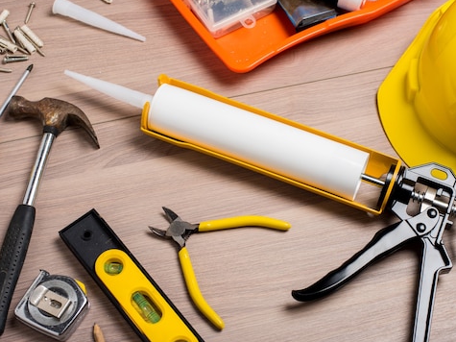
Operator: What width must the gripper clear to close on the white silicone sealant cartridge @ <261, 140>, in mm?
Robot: Approximately 56 mm
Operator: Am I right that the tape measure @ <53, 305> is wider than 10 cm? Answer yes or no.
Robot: No
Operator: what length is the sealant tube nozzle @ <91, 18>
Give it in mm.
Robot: Approximately 106 mm
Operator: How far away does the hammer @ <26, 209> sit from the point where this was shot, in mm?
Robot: Approximately 876 mm
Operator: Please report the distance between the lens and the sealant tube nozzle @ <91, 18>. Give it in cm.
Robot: Approximately 98.1 cm
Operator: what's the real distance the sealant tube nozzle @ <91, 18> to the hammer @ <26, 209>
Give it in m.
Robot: Approximately 0.236 m
